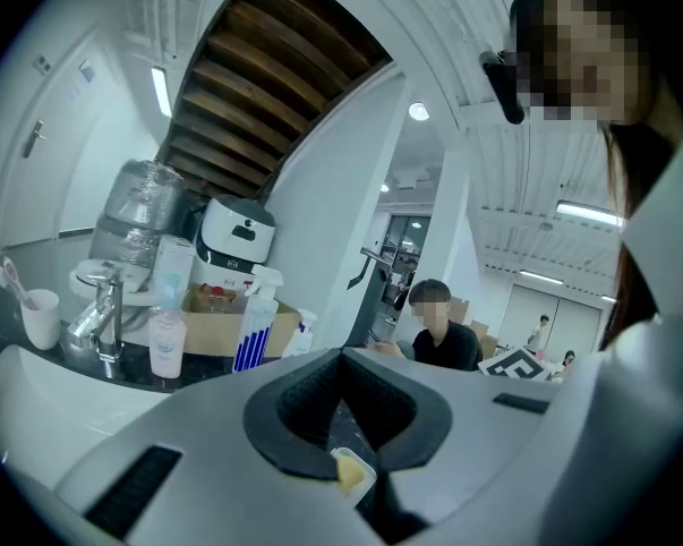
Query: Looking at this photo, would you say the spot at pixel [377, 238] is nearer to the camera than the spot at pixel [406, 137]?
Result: No
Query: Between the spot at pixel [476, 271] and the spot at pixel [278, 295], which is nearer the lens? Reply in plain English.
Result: The spot at pixel [278, 295].
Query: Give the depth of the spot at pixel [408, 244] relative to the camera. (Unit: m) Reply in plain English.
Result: Maybe 5.50 m.
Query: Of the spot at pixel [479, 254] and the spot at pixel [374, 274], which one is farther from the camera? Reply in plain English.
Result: The spot at pixel [479, 254] is further away.
